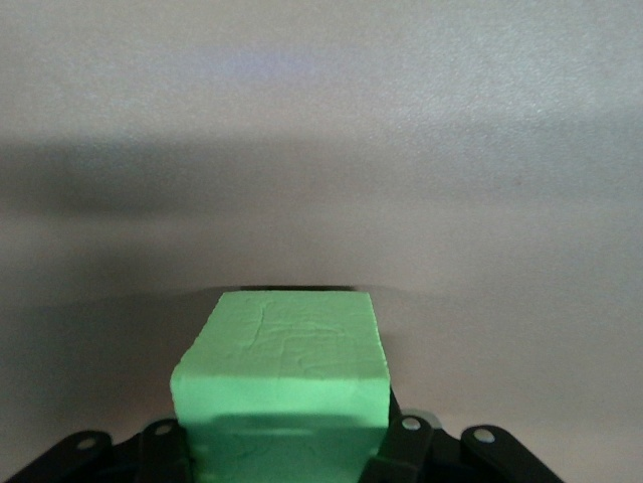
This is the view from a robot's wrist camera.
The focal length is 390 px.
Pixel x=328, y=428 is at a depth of 105 mm.
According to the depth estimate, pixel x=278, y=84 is 143 mm from the camera.
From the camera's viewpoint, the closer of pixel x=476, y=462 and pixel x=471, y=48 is pixel x=476, y=462.
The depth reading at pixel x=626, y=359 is 176 mm.
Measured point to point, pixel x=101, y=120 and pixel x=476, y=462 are 167 mm apart.
